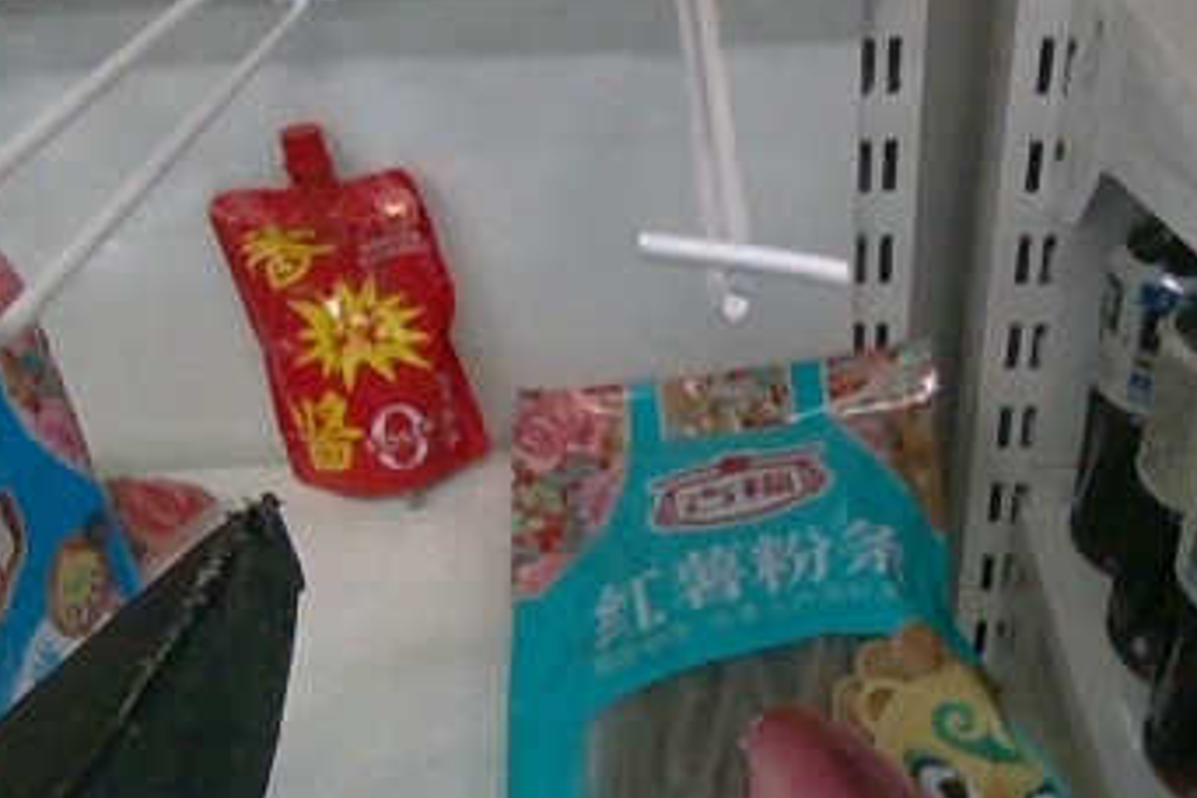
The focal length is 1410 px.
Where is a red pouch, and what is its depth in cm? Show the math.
Location: (348, 320)
Opposite edges: (289, 127), (411, 492)
Apparent size = √((411 − 289)² + (492 − 127)²) = 385 px
Physical size ≈ 17.7 cm
Distance = focal length × physical size ÷ apparent size = 1410 × 17.7 ÷ 385 = 64.8 cm
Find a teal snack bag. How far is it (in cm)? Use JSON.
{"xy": [778, 743], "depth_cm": 46.4}
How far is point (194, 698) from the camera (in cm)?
8.2
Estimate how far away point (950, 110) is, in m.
0.65
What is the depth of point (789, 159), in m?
0.63
